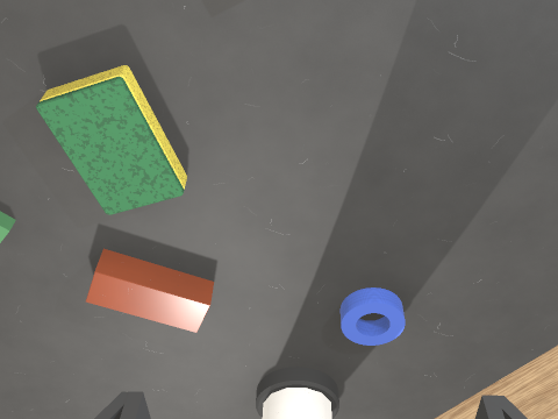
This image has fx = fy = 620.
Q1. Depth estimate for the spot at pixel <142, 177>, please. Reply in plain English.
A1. From where the picture was taken, the spot at pixel <142, 177> is about 18.5 inches away.

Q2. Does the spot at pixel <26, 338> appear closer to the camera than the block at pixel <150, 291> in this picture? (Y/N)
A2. N

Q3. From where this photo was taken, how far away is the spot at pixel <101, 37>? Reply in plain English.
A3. The distance between the lens and the spot at pixel <101, 37> is 16.8 inches.

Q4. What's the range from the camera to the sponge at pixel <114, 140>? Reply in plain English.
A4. The sponge at pixel <114, 140> lies at roughly 17.7 inches from the camera.

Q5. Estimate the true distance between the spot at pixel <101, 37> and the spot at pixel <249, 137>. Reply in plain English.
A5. The 3D distance between the spot at pixel <101, 37> and the spot at pixel <249, 137> comes to 5.0 inches.

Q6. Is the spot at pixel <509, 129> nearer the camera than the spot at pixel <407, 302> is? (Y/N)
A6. Y

